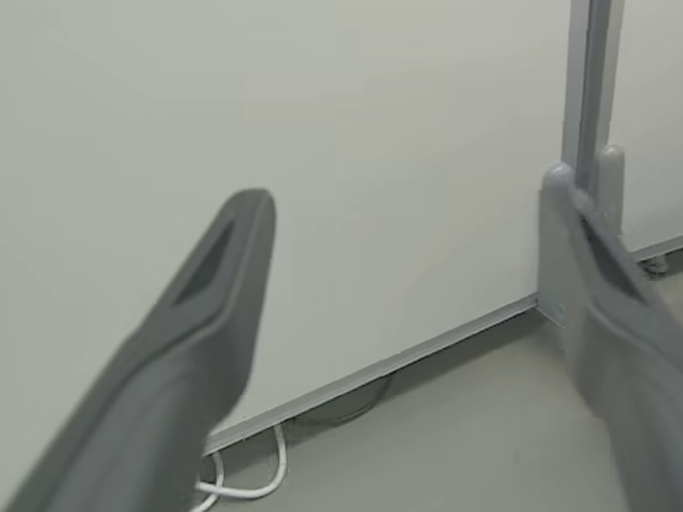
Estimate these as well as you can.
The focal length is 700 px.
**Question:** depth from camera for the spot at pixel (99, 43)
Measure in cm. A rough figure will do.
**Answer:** approximately 48 cm

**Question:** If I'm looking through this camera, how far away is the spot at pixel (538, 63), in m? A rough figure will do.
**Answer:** approximately 0.65 m

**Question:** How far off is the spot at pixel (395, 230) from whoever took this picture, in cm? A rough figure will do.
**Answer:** approximately 68 cm

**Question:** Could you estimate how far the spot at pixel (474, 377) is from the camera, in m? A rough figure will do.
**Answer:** approximately 0.83 m

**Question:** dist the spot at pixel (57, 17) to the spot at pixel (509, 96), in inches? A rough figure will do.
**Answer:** approximately 16 in

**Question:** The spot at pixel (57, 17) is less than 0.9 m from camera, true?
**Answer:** yes

